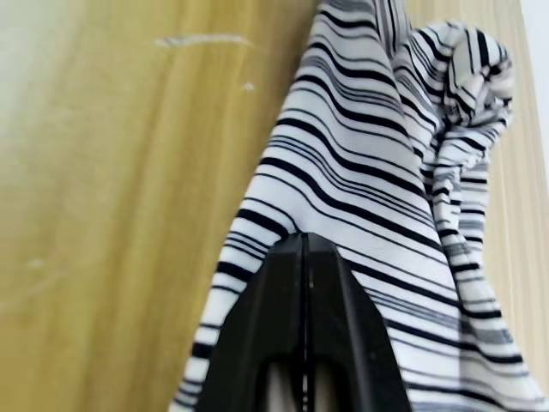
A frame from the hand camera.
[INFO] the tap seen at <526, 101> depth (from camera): no tap visible
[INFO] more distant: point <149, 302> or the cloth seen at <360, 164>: the cloth seen at <360, 164>
